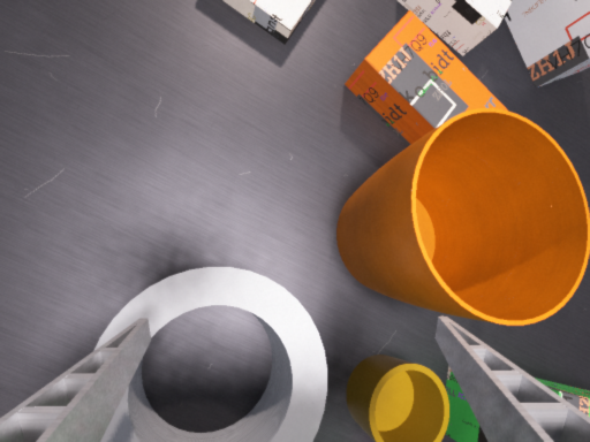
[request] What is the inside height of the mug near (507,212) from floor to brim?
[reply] 4.0 inches
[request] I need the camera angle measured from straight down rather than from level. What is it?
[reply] 18 deg
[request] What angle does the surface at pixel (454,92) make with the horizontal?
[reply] 0 deg
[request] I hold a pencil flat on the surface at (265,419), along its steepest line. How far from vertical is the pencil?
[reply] 0 deg
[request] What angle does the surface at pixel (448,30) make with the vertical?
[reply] 0 deg
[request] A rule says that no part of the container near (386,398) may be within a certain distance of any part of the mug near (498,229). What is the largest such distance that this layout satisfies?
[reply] 1.3 inches
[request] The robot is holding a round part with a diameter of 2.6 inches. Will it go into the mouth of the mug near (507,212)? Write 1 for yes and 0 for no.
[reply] 1
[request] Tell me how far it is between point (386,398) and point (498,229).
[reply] 5.1 inches
